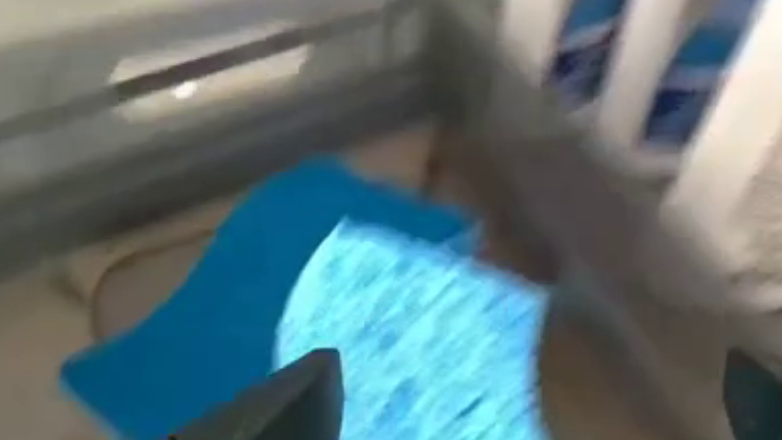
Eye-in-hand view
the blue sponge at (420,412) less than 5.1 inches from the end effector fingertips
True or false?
True.
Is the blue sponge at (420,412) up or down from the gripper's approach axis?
Down.
